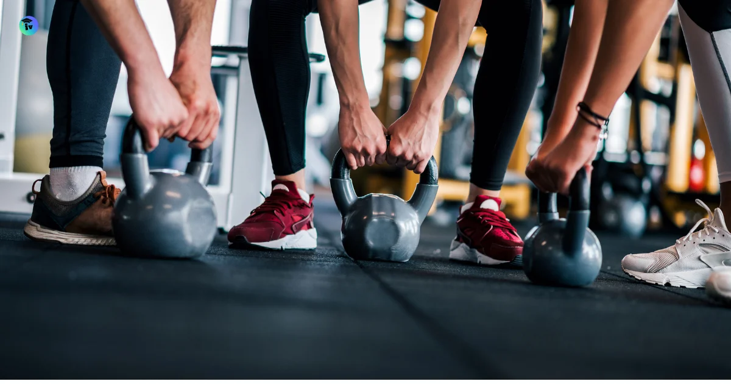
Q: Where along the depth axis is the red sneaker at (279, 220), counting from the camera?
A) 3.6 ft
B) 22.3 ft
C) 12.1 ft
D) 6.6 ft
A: D
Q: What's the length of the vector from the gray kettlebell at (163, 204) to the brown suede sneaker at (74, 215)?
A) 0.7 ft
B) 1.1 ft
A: B
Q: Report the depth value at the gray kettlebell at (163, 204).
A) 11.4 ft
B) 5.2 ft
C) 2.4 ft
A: B
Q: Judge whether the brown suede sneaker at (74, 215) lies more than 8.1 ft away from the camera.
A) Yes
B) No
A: B
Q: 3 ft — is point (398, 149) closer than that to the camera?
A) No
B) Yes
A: A
